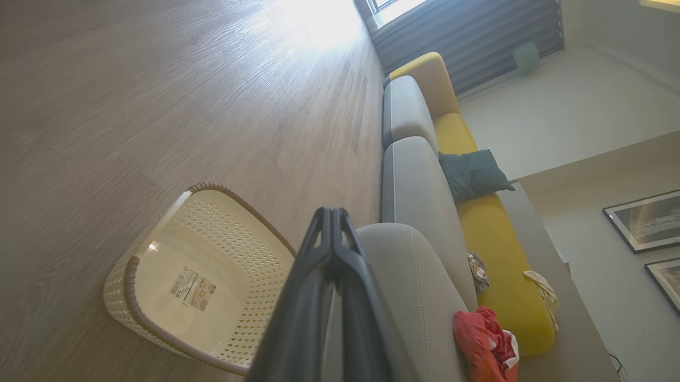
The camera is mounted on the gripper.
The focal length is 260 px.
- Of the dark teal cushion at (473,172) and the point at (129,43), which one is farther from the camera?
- The dark teal cushion at (473,172) is the more distant one.
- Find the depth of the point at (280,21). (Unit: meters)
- It's roughly 1.150 meters from the lens.
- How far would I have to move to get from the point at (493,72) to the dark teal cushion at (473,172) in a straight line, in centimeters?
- Around 221.4 centimeters, point to point.
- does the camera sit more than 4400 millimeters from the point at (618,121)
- No
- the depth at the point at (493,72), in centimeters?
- Roughly 328.1 centimeters.
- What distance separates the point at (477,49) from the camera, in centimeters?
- The depth is 314.3 centimeters.
